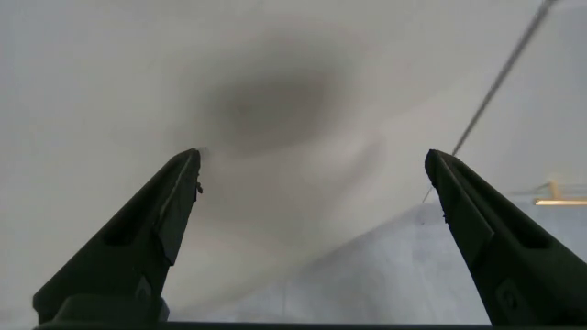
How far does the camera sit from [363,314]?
24.13 inches

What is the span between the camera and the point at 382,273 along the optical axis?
630 millimetres

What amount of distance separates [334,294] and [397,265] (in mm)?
148

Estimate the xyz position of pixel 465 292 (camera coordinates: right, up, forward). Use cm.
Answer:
(34.0, -25.3, 58.0)

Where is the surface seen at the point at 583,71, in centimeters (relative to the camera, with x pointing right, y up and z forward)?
(23.6, 7.4, 24.0)

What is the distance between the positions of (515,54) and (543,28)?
0.025 m

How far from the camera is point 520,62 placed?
0.233 metres

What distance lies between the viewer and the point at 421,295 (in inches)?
23.52

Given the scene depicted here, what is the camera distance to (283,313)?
65.6 centimetres

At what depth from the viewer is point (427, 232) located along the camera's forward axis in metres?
0.635

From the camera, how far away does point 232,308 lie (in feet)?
2.272

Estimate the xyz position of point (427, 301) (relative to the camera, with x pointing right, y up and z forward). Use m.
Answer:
(0.271, -0.274, 0.591)

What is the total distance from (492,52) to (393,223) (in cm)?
49.2

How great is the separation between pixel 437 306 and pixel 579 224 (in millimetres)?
315

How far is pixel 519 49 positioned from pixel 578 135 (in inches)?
8.01

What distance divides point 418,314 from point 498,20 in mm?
566

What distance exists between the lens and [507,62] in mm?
233

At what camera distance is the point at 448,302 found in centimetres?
58.1
